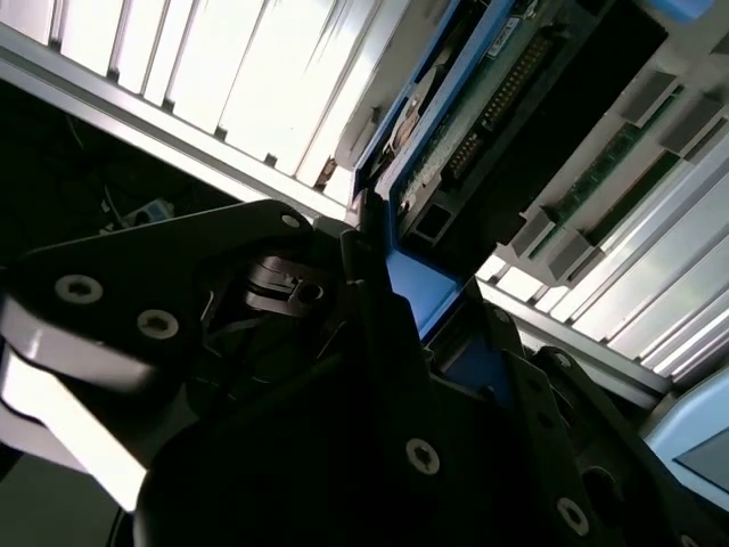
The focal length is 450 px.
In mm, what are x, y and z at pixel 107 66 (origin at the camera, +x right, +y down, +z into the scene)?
(-174, -140, 304)

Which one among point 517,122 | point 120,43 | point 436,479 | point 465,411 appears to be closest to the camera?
point 436,479

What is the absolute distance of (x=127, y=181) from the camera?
4.038 feet

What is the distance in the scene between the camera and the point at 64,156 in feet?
3.959

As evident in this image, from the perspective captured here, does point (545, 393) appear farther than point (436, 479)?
Yes

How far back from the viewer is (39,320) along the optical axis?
0.062 metres

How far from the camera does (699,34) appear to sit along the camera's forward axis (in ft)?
0.875

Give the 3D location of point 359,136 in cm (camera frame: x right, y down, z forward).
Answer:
(-0.3, -9.2, 30.7)

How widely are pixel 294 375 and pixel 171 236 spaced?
3.7cm

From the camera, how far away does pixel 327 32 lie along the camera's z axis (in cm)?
28.6

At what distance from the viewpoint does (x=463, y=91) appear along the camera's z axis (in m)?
0.136

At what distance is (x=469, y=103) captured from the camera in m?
0.126

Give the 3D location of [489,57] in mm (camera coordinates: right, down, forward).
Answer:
(36, -61, 127)

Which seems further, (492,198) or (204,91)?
(204,91)

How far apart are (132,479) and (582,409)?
0.098 m

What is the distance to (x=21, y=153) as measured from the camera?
1208mm

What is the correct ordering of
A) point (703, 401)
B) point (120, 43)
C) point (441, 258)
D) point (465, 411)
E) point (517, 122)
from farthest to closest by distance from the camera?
point (703, 401) > point (120, 43) > point (441, 258) > point (517, 122) > point (465, 411)

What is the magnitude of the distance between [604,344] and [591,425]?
33.4 centimetres

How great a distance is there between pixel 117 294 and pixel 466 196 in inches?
3.48

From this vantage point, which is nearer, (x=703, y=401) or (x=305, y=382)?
(x=305, y=382)

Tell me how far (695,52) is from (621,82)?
237 millimetres

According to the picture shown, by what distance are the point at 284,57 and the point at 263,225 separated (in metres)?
0.232

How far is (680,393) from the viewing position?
40.2 cm
